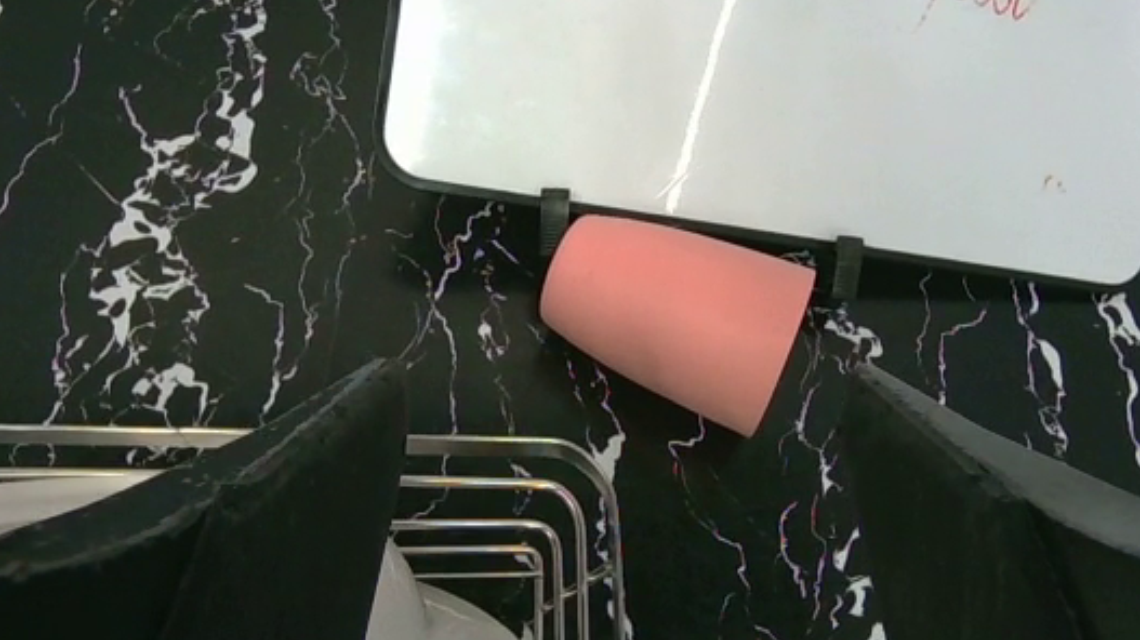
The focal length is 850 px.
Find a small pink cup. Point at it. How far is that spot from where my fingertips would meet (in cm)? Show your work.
Where the fingertips would meet: at (614, 385), depth ≈ 14.9 cm
Small pink cup: at (678, 321), depth ≈ 34.5 cm
Ahead = object depth − fingertip depth = 34.5 − 14.9 = 19.6 cm
Right of the fingertips ≈ 2.3 cm
Down from the fingertips ≈ -0.1 cm
Distance = √(ahead² + right² + down²) = √(19.6² + 2.3² + (-0.1)²) = 19.7 cm
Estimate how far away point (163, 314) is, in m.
0.379
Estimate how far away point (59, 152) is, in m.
0.411
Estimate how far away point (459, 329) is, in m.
0.397
